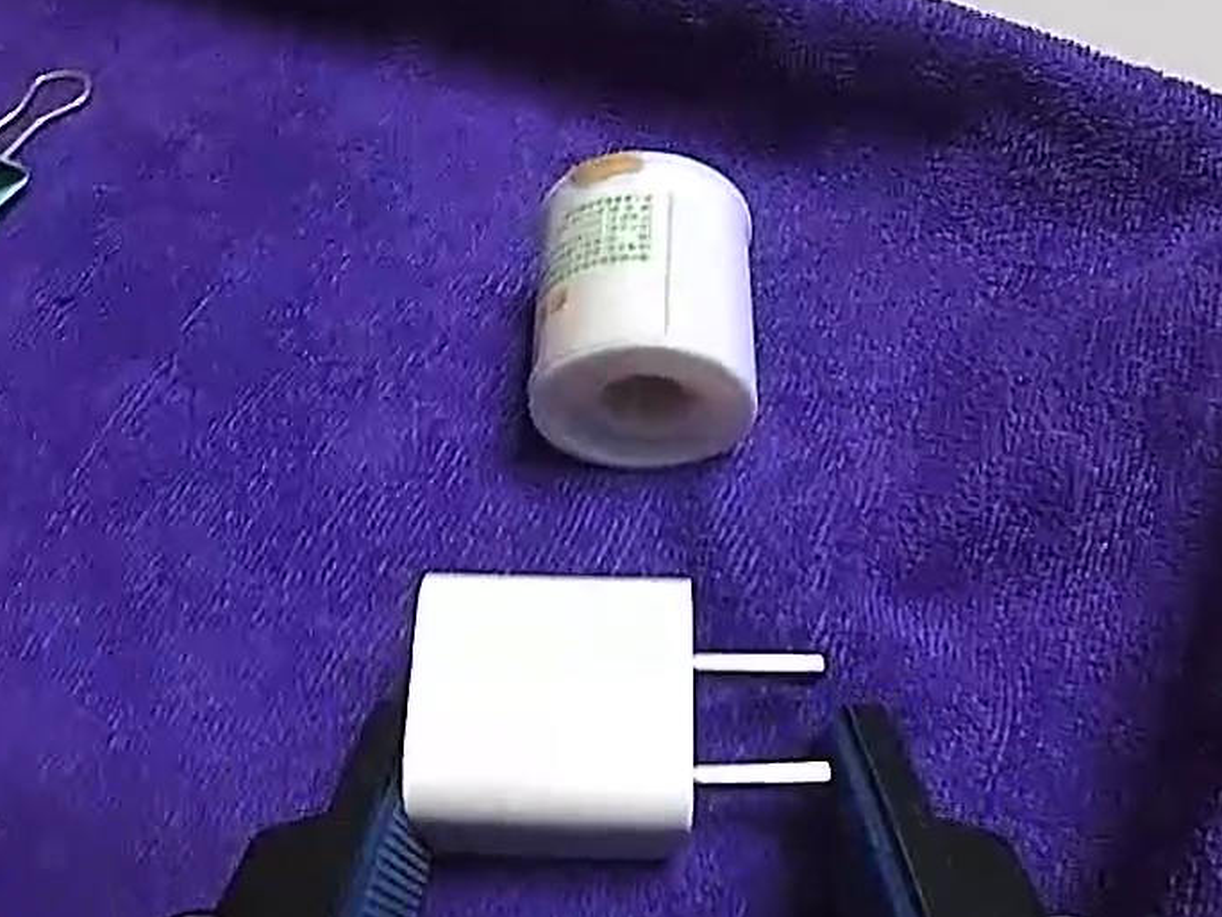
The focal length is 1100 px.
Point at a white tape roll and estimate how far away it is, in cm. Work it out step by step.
Location: (642, 372)
Edges: (643, 152), (643, 467)
Apparent span = 467 - 152 = 315 px
Real span ≈ 4.0 cm
Depth = focal length × real span / apparent span = 1100 × 4.0 / 315 = 14.0 cm
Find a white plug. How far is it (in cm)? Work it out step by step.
Location: (552, 694)
Edges: (614, 857), (620, 578)
Apparent span = √((620 - 614)² + (857 - 578)²) = 279 px
Real span ≈ 2.8 cm
Depth = focal length × real span / apparent span = 1100 × 2.8 / 279 = 11.0 cm
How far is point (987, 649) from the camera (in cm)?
12.9
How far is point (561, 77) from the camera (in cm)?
17.9
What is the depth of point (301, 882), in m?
0.084
